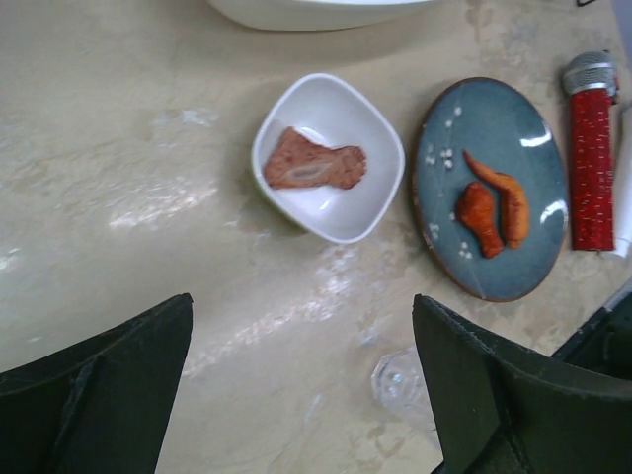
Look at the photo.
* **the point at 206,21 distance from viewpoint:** 27 cm
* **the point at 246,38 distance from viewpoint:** 28 cm
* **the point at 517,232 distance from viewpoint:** 36 cm
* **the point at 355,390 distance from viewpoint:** 31 cm
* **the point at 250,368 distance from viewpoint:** 27 cm
